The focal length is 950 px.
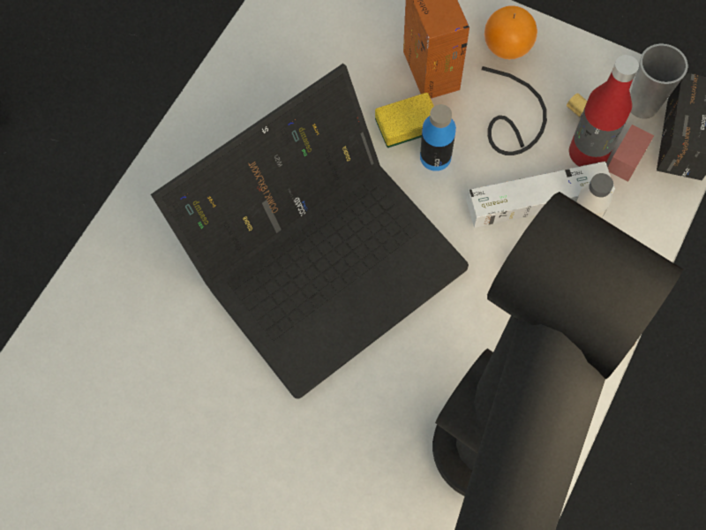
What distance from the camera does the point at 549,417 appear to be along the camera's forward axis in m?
0.756

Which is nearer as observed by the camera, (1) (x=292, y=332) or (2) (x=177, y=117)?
(1) (x=292, y=332)

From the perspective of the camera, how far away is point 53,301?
4.434ft

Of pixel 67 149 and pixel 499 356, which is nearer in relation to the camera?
pixel 499 356

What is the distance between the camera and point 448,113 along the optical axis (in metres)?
1.308

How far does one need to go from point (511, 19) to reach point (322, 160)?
36.9 cm

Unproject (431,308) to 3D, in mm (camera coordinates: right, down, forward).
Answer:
(112, 62, 1335)

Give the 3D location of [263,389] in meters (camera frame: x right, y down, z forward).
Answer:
(-0.123, 0.170, 1.298)

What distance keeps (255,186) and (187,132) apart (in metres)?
0.221

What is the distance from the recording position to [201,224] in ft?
4.170

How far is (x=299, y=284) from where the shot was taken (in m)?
1.339

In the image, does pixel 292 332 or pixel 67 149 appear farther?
pixel 67 149

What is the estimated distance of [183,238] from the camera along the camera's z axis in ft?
4.152

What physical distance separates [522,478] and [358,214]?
2.195 feet

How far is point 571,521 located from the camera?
6.433 ft

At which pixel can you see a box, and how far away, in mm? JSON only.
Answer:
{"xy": [435, 44], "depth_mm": 1328}

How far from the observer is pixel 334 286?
4.387 feet

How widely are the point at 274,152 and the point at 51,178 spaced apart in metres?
1.184
